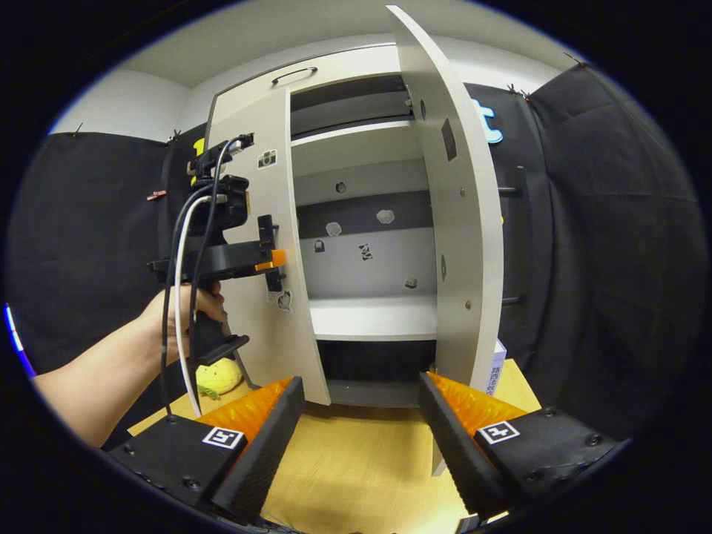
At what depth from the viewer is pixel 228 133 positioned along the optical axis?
39.6 cm

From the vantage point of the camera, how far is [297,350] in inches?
18.07

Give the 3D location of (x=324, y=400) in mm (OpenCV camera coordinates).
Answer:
(-76, 363, 484)

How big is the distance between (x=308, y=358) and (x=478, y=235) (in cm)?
44.0

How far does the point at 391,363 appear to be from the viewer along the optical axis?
638 millimetres

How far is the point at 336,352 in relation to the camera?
0.738 meters

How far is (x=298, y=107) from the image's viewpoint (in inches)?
18.12

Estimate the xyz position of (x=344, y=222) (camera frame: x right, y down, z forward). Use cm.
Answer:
(-3.4, -14.8, 69.0)

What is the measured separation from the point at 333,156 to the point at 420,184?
0.848ft

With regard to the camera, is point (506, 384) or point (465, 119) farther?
point (506, 384)

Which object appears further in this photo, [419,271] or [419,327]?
[419,271]

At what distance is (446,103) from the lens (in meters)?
0.128

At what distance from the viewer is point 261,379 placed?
528mm

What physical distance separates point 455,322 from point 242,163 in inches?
19.19

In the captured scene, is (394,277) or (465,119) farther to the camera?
(394,277)

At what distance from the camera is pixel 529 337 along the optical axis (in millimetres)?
831

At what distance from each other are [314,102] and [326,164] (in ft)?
0.669

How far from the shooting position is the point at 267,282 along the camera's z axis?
42.0 cm

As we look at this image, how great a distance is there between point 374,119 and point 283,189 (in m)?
0.465

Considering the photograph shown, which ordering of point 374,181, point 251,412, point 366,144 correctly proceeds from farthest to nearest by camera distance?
point 374,181, point 366,144, point 251,412

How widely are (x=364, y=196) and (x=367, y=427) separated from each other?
2.427ft

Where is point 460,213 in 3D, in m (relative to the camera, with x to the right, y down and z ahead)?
(0.087, -0.050, 0.178)

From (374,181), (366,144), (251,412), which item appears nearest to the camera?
(251,412)
